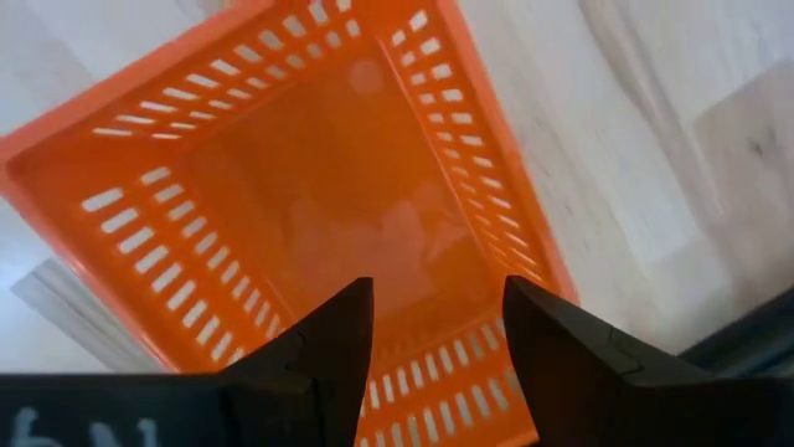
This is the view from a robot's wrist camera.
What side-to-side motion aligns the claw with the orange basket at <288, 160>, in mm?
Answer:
It comes to 55 mm to the left.
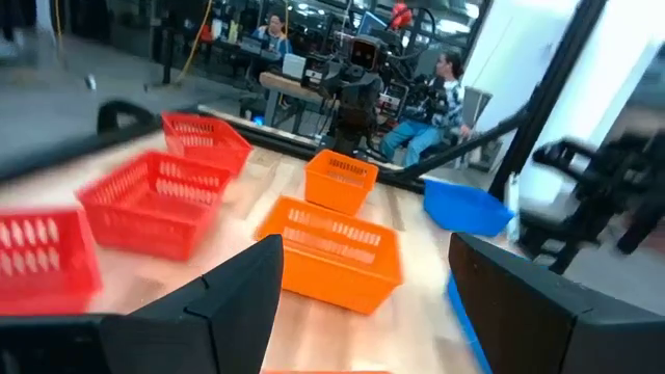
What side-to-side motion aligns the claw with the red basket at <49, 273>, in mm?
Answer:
It comes to 241 mm to the left.
